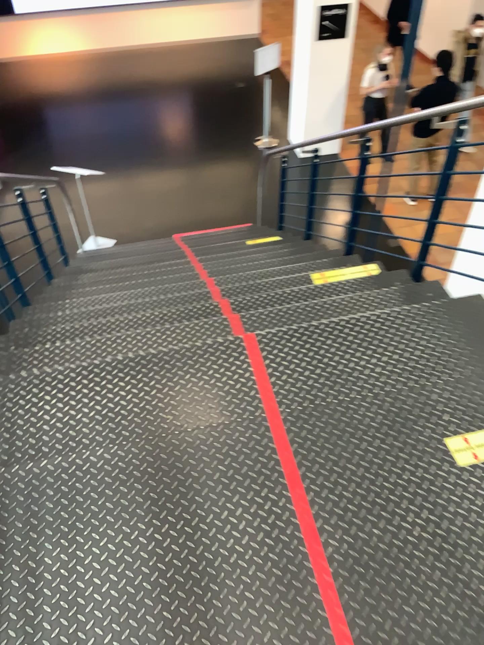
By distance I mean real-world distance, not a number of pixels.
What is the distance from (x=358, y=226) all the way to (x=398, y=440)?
6.78 feet

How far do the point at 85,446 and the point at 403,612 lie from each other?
3.53 ft

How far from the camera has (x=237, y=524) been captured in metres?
1.60

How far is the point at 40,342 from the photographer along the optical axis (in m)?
2.54

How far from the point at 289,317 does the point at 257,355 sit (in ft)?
1.37

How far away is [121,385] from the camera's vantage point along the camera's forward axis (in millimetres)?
2004

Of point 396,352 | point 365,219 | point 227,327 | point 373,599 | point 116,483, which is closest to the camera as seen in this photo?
point 373,599

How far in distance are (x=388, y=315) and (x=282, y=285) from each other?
0.89 metres

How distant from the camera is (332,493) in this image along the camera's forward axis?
1.67 m

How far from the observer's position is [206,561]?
1.52 m

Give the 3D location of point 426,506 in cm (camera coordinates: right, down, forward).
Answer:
(56, 58, 163)

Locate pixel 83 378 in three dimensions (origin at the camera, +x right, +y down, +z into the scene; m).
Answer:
(-0.61, 0.24, 2.08)

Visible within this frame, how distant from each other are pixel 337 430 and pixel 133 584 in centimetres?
79

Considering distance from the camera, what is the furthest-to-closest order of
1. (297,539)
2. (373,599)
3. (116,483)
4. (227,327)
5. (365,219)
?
(365,219)
(227,327)
(116,483)
(297,539)
(373,599)

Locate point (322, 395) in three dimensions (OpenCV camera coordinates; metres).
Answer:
(0.29, 0.29, 1.93)

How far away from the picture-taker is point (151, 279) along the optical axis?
12.1 feet

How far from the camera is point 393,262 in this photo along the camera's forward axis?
3242mm

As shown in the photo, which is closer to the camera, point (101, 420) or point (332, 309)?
point (101, 420)

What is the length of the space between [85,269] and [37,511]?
319 cm

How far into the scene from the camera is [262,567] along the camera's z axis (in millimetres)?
1506

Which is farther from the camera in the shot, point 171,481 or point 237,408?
point 237,408

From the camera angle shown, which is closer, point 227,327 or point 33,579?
point 33,579

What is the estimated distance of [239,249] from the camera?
4555 millimetres
